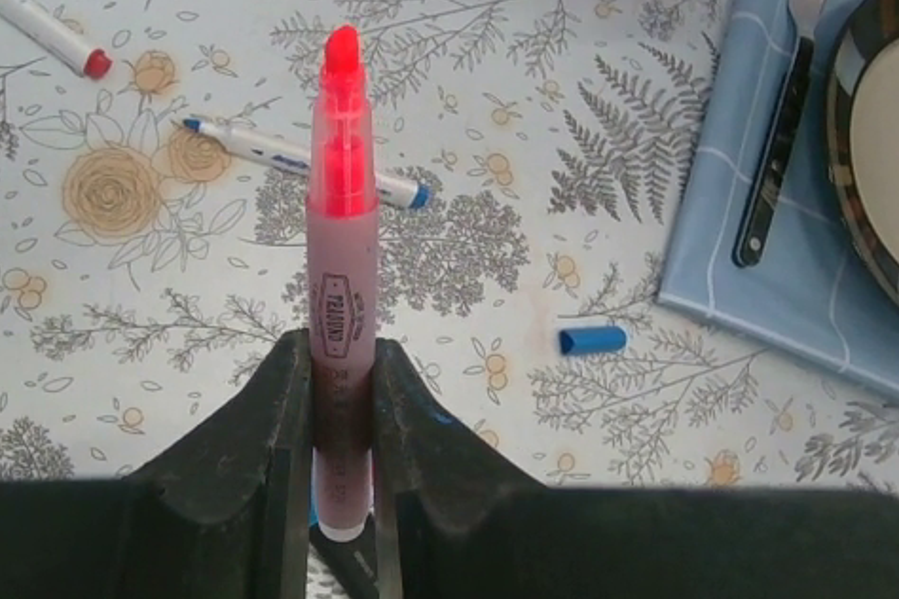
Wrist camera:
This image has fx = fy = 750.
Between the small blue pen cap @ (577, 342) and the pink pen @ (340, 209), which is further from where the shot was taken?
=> I'd go with the small blue pen cap.
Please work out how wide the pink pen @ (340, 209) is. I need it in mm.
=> Around 10 millimetres across.
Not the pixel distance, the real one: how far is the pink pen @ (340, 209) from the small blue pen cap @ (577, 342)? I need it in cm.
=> approx 26.9 centimetres
